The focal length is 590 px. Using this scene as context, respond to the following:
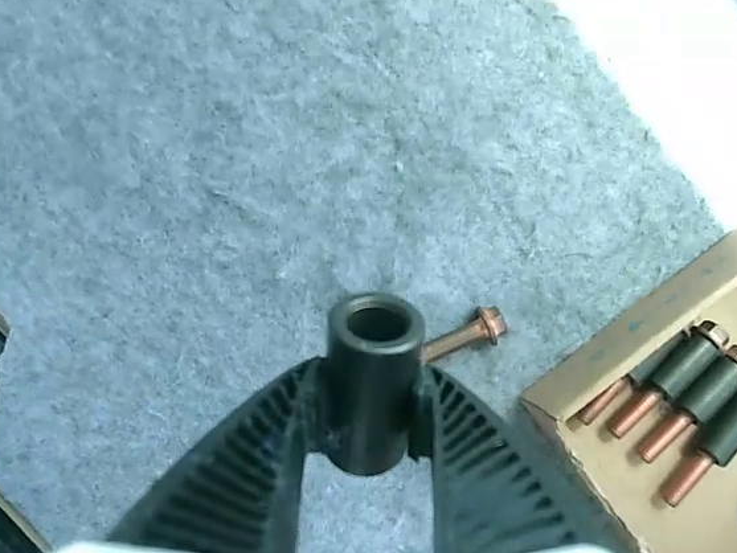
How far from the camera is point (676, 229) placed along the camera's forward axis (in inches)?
11.86

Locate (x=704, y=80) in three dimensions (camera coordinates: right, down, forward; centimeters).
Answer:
(17.6, -10.3, 30.3)

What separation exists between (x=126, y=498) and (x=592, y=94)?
11.68 inches

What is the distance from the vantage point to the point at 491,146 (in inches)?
11.60

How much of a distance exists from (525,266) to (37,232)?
229mm

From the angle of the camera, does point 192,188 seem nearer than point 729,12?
Yes

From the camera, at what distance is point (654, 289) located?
0.300 m

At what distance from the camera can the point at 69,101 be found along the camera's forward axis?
281mm

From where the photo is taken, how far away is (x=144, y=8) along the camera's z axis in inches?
11.15

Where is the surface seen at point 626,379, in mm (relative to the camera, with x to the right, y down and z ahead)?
(125, 50, 284)

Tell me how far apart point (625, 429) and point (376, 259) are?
14.7cm

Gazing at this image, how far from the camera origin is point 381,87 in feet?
0.954

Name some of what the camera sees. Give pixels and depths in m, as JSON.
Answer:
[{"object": "grey carpet", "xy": [162, 148], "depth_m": 0.283}, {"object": "loose copper-coloured bolt", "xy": [463, 336], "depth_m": 0.284}, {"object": "cardboard box", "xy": [623, 341], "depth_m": 0.265}, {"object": "black sleeve", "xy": [375, 348], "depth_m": 0.105}]

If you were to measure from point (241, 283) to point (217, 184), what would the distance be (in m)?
0.048

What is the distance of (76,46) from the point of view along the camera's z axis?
0.922 ft

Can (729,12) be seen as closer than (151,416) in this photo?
No

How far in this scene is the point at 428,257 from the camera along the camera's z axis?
291 mm
